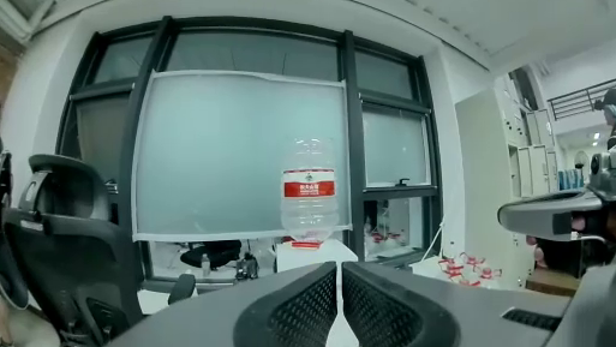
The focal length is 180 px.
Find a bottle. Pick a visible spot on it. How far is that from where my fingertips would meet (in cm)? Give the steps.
Where the fingertips would meet: pixel (346, 257), depth ≈ 11.0 cm
Bottle: pixel (308, 183), depth ≈ 64.4 cm
Ahead = object depth − fingertip depth = 64.4 − 11.0 = 53.4 cm
Right of the fingertips ≈ -10.2 cm
Down from the fingertips ≈ -2.1 cm
Distance = √(ahead² + right² + down²) = √(53.4² + (-10.2)² + (-2.1)²) = 54.4 cm
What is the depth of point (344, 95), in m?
1.44
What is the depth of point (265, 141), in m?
1.20
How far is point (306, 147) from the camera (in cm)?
68.4
